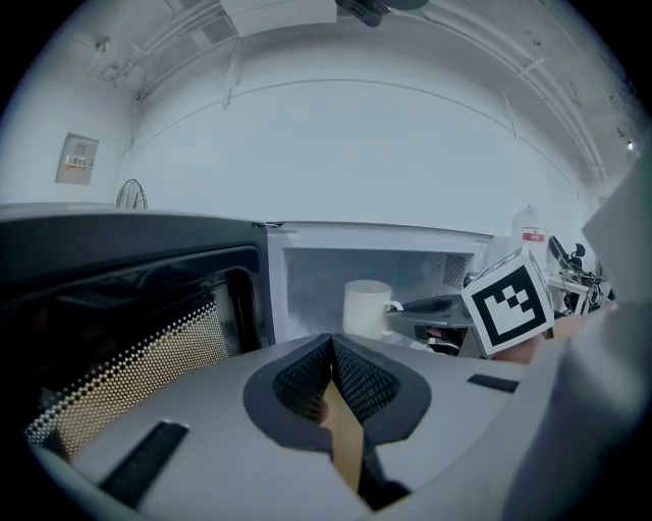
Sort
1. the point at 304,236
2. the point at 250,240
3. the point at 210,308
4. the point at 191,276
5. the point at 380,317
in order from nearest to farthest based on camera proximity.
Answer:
the point at 191,276 → the point at 210,308 → the point at 250,240 → the point at 304,236 → the point at 380,317

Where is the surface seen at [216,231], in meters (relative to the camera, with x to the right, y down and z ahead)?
(-0.073, -0.019, 0.088)

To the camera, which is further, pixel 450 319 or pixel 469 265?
pixel 469 265

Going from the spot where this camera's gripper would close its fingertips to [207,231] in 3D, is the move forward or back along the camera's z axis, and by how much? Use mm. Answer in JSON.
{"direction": "back", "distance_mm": 29}

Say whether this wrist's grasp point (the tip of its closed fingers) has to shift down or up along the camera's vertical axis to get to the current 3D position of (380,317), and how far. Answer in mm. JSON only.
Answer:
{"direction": "down", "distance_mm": 33}

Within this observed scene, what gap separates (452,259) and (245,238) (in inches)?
12.45

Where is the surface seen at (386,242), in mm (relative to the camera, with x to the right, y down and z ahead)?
(72, -21, 178)

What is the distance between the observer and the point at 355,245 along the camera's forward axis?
178 mm

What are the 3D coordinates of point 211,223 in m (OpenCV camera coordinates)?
(-0.074, -0.023, 0.083)

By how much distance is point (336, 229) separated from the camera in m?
0.172

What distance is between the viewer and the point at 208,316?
98 millimetres

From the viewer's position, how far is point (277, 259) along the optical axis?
0.574ft

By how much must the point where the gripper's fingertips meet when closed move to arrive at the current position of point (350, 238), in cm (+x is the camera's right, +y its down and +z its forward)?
(2.0, -7.8, 6.6)

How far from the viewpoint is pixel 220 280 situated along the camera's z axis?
10.4 centimetres

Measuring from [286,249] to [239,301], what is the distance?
78mm

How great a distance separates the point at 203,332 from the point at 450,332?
0.792ft

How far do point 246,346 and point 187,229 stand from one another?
13.6 cm

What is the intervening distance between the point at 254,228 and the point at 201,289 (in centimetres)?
6.8

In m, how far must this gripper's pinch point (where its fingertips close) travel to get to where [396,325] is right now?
0.129

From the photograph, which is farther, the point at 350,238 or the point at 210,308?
the point at 350,238

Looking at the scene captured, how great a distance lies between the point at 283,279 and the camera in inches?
7.36

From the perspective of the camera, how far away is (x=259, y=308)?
0.152 meters

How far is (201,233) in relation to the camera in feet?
0.250

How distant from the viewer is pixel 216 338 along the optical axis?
0.107 metres

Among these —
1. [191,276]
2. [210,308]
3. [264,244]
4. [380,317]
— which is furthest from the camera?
[380,317]

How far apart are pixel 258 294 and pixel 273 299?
0.041 m
